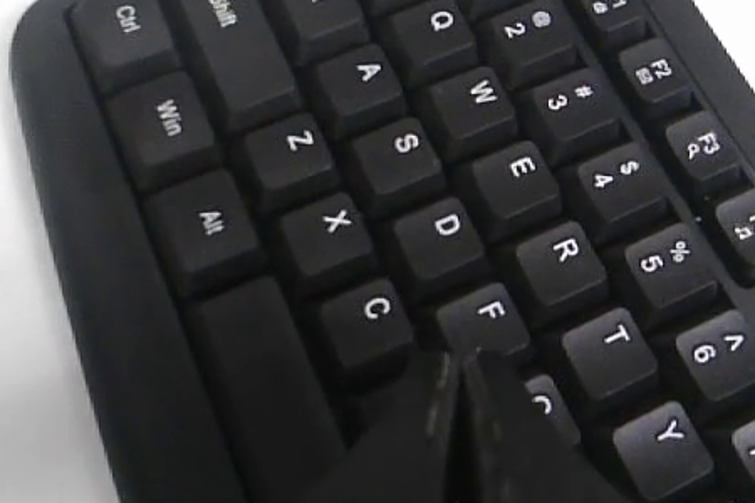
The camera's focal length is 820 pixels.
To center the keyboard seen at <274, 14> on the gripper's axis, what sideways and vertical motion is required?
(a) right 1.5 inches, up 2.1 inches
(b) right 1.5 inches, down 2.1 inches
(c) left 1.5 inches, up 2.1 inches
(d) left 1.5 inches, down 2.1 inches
c
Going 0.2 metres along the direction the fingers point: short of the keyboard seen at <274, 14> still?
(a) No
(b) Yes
a
